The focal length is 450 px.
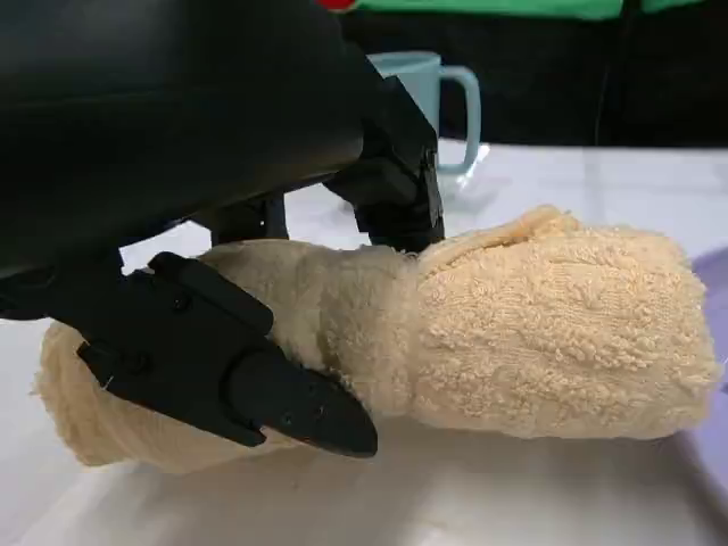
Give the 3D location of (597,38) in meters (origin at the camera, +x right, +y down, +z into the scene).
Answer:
(0.334, -0.349, 0.649)

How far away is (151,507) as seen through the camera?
0.149 meters

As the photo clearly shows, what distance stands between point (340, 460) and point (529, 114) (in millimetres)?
736

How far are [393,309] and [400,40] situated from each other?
80.1 centimetres

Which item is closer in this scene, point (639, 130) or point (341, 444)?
point (341, 444)

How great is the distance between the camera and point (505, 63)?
0.728m

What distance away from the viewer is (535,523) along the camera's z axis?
0.426ft

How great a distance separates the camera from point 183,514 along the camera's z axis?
145 mm

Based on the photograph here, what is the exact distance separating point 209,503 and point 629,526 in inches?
5.09

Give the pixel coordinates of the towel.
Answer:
(546, 330)

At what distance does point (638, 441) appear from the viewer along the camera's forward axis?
0.149 meters

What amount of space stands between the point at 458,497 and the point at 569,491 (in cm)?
3.4

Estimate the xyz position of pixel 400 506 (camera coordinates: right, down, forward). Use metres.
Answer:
(0.010, 0.073, 0.140)

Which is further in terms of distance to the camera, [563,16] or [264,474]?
[563,16]

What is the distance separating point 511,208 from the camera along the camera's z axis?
0.312 metres

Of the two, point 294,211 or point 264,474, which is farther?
point 294,211

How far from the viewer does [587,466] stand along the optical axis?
0.471ft

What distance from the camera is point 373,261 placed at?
11.8 centimetres
